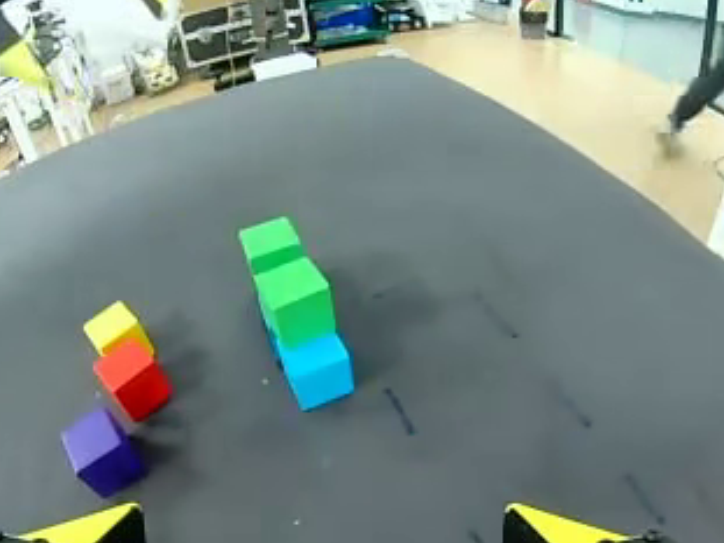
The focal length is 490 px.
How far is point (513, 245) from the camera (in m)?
0.33
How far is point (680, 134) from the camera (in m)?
2.07
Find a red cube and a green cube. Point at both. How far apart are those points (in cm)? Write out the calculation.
Red cube: at (126, 369), depth ≈ 25.2 cm
Green cube: at (292, 292), depth ≈ 23.4 cm
Offset across the image ≈ 10.2 cm
Depth offset = 25.2 − 23.4 = 1.8 cm
Distance = √(offset across the image² + depth offset²) = √(10.2² + 1.8²) = 10.4 cm
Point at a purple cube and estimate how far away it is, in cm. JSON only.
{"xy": [105, 462], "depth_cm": 21.9}
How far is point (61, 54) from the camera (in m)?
1.76
